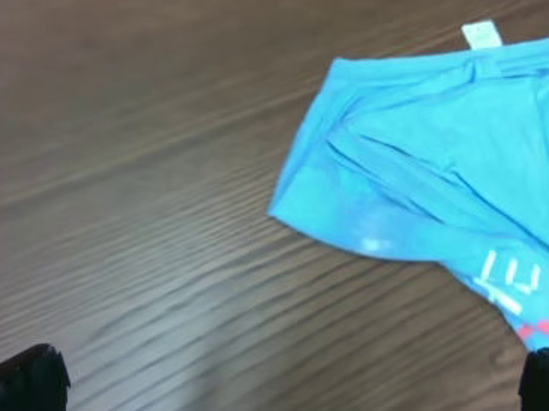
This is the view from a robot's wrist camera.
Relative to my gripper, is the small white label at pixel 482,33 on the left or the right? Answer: Right
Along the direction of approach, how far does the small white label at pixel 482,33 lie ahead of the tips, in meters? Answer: 0.310 m
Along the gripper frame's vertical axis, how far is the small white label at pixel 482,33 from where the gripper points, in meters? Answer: Up by 0.030 m
